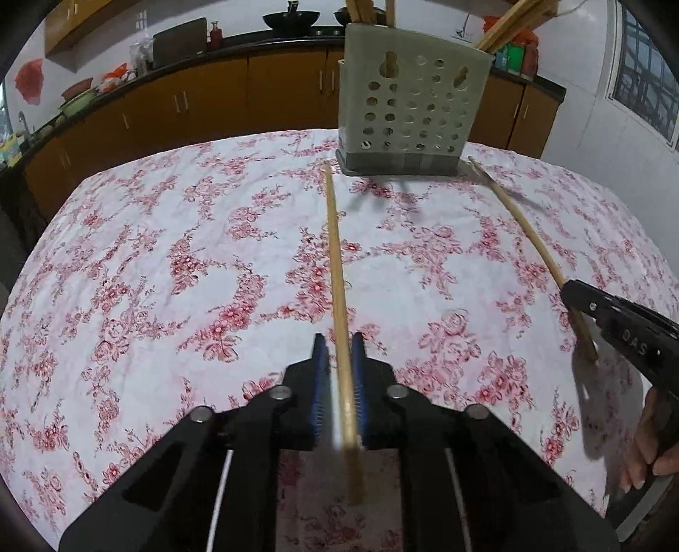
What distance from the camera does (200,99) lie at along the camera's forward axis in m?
0.981

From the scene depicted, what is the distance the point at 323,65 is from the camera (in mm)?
959

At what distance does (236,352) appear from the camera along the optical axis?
0.128m

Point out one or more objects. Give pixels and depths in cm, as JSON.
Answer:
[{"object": "pale perforated plastic utensil holder", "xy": [413, 99], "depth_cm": 18.2}]

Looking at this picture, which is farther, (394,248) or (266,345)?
(394,248)

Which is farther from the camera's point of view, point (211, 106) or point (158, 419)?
point (211, 106)

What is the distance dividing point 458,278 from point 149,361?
202 mm

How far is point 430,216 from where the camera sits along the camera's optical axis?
8.06 inches

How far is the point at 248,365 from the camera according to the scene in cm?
12.4

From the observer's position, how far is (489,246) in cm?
18.5

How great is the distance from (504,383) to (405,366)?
0.062 m

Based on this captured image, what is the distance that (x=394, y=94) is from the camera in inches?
6.95

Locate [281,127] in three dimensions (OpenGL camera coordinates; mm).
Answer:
(-304, 784, -1204)

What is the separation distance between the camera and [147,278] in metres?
0.154

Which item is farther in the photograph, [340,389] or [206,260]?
[206,260]

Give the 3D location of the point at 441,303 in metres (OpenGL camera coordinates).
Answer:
(0.063, -0.017, -0.151)

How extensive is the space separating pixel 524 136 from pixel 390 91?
1.790 m

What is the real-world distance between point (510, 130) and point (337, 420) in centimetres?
186.4
